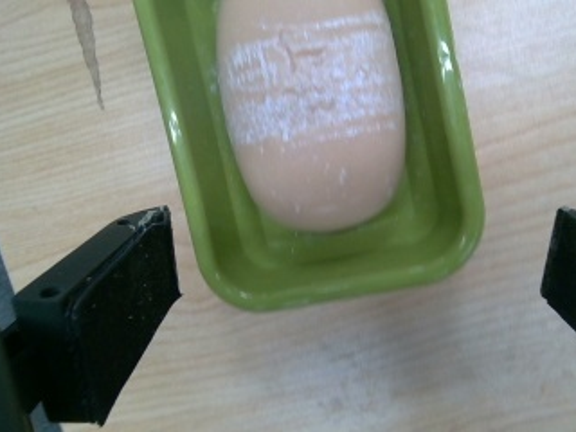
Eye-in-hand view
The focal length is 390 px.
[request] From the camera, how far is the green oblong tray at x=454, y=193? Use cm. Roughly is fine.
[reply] 12 cm, roughly.
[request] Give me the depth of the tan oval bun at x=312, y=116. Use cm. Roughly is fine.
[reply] About 11 cm.
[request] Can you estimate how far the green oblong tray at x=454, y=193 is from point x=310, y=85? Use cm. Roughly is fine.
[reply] Close to 5 cm.
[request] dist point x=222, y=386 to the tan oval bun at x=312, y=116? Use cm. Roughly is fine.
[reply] Somewhere around 13 cm.
